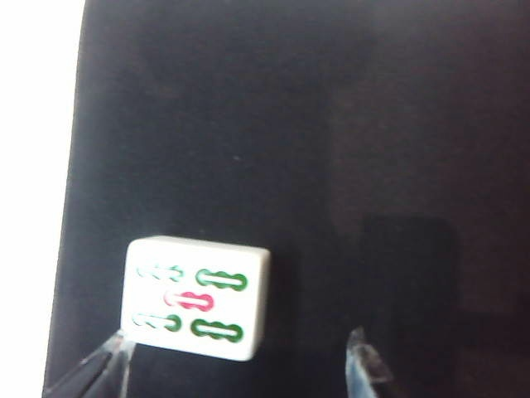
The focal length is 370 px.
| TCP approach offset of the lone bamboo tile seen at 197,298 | 3 cm |
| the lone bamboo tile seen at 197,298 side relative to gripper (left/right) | left |
